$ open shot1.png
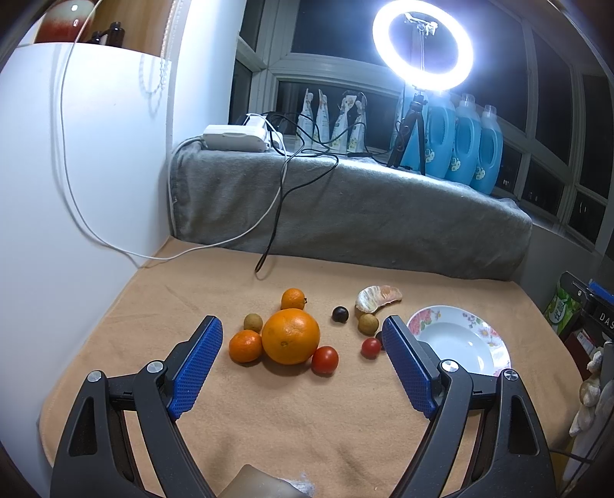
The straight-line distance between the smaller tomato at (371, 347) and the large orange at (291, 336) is 11.0 centimeters.
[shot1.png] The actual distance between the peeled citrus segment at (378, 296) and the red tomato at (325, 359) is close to 15.4 centimeters.
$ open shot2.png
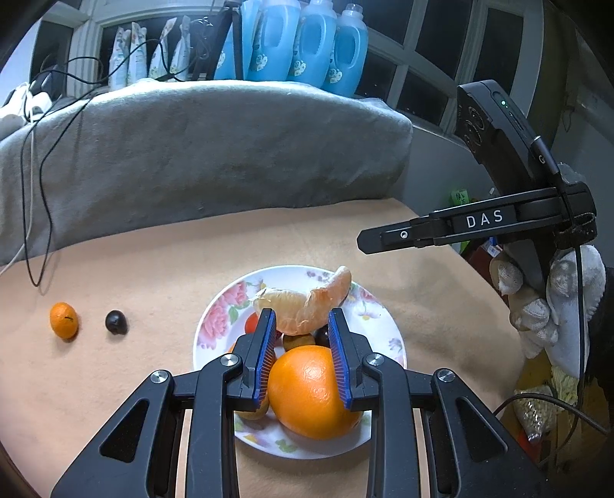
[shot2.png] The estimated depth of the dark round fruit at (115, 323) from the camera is 16.3 centimeters.
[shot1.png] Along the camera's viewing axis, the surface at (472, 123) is 48.5 centimeters out.
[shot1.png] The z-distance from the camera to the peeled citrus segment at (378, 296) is 35.3 centimeters.
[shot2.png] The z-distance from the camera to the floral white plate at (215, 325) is 18.4 centimeters.
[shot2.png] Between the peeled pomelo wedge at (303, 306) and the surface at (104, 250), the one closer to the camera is the peeled pomelo wedge at (303, 306).
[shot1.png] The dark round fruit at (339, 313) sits 32.0 centimeters from the camera.
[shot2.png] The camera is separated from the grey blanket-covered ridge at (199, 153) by 25.1 centimeters.
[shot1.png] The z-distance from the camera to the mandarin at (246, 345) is 24.1 centimeters.
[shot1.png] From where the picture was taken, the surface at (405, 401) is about 21.3 centimeters away.
